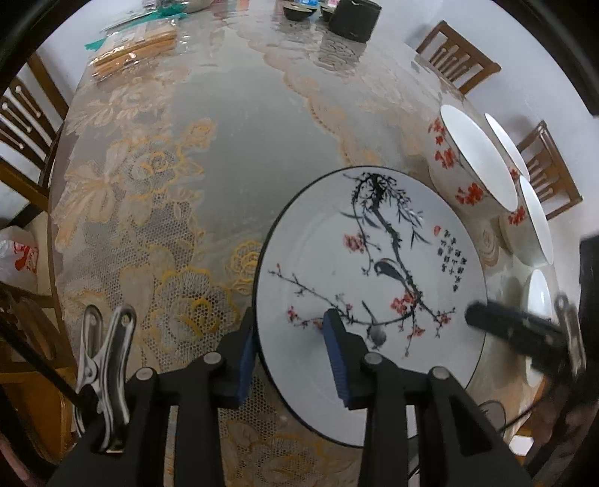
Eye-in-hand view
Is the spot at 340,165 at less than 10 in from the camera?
yes
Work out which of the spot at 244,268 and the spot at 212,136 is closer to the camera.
the spot at 244,268
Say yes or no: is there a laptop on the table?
No
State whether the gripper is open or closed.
Open
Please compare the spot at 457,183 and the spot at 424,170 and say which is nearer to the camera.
the spot at 457,183
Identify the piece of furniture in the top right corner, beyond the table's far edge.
It is a wooden chair with a slatted back.
